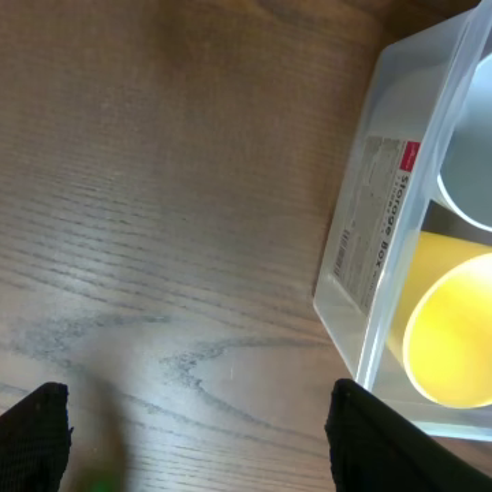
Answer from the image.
What lateral correction lines the TCP up with the yellow bowl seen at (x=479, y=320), in mm? Roughly is fine. -> right: 149mm
How far in front of the tool tip does the yellow bowl sit along the tool axis, ignoring sideways offset, in mm? Roughly is fine. -> 115mm
